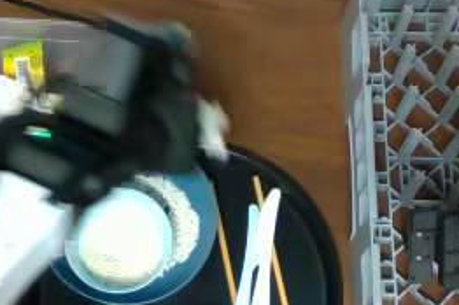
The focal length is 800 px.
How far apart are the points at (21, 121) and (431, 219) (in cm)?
36.2
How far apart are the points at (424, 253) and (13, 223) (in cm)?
37.3
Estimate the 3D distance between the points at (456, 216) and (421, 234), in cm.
3.5
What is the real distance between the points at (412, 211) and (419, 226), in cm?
1.5
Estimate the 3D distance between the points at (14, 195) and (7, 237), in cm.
2.9
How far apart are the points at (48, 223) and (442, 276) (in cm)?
35.2
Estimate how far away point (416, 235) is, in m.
0.685
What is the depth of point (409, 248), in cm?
69.0
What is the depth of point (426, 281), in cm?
69.9
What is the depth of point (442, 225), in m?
0.665
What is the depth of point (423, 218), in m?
0.683
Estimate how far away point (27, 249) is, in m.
0.486
